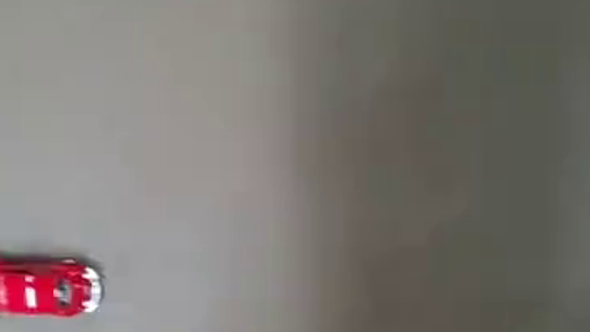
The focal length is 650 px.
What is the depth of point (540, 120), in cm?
52.2
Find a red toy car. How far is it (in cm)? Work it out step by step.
Pixel: (64, 287)
Endpoints: (27, 315), (29, 261)
Size in the image = sqrt((29 - 27)^2 + (315 - 261)^2) = 54 px
Real size: about 4.4 cm
Distance = focal length * real size / size in the image = 650 * 4.4 / 54 = 53.0 cm
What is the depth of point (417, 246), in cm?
54.2
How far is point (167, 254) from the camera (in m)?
0.546
